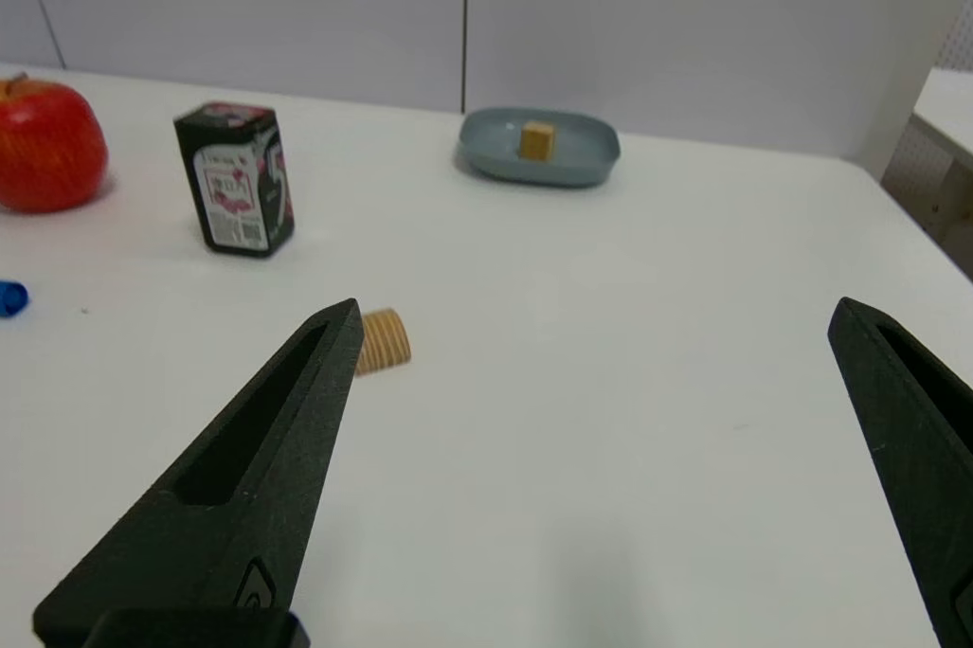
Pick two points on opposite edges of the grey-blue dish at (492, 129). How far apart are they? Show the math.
Actual span ≈ 13.9 cm
Opposite edges: (459, 137), (618, 155)
Span in the image = √((618 − 459)² + (155 − 137)²) = 160 px
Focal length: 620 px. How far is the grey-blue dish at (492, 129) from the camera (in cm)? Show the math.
Distance = focal length × actual span / span in the image = 620 × 13.9 / 160 = 53.9 cm
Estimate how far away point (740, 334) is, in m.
0.359
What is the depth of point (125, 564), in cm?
6.4
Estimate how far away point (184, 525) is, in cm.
6.9
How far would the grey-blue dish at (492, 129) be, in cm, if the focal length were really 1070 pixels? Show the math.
Distance = focal length × actual span / span in the image = 1070 × 13.9 / 160 = 93.0 cm
